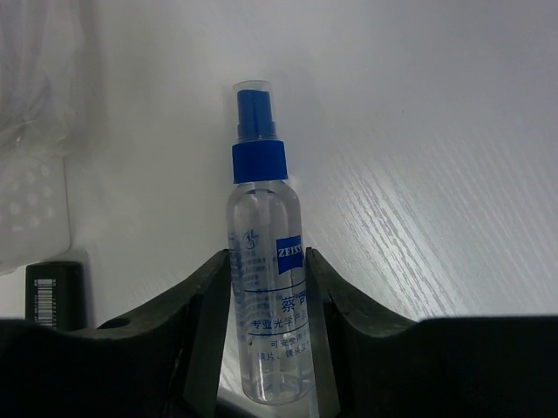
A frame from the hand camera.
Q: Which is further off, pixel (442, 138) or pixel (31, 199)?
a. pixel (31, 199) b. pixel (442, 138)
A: b
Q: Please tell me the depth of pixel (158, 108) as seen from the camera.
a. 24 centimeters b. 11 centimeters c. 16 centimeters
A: c
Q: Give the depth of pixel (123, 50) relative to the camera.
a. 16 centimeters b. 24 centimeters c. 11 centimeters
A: a
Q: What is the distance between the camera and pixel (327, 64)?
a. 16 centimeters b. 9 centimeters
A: a
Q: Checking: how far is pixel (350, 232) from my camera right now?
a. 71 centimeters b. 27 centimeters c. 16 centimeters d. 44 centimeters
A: c
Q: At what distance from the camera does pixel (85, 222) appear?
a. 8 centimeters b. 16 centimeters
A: b
